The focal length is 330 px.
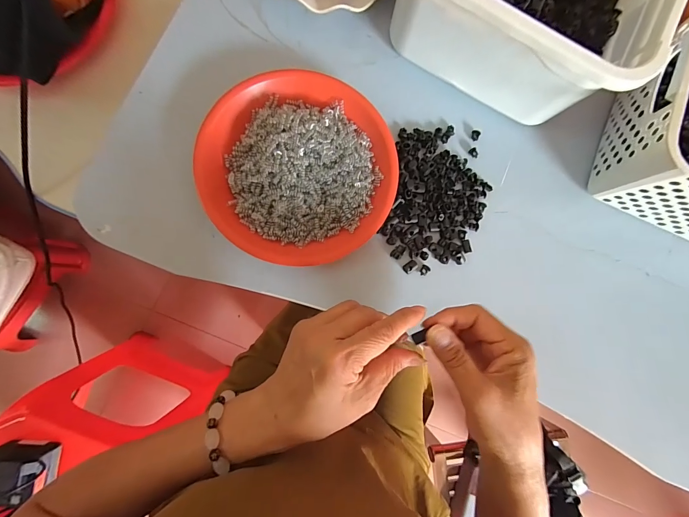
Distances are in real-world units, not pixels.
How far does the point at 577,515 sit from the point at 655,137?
742 mm

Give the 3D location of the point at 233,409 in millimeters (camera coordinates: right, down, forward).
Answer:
(-87, 118, 260)

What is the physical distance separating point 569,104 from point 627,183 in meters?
0.10

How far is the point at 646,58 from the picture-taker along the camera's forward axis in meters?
0.28

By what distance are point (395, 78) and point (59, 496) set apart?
49.2 centimetres

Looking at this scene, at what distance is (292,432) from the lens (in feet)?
0.77

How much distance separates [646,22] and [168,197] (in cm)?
48.8

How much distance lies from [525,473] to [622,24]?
435mm

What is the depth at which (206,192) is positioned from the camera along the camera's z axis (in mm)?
319

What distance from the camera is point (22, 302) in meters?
0.79

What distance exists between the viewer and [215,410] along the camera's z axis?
0.26 metres

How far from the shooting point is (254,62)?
0.36 m

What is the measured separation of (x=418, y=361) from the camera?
261 mm

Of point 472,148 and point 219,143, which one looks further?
point 472,148

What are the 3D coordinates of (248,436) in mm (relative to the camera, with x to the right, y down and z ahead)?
(-71, 131, 244)

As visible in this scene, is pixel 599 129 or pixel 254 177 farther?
pixel 599 129

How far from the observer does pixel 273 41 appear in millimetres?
362

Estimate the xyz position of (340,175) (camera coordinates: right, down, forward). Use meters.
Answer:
(-0.004, -0.084, 0.338)

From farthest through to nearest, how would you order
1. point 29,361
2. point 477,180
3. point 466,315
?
point 29,361
point 477,180
point 466,315

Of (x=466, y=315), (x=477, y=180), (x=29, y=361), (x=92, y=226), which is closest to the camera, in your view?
(x=466, y=315)

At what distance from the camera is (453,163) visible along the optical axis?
0.37 m

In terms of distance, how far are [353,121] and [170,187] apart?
0.20 metres

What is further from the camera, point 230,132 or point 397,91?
point 397,91
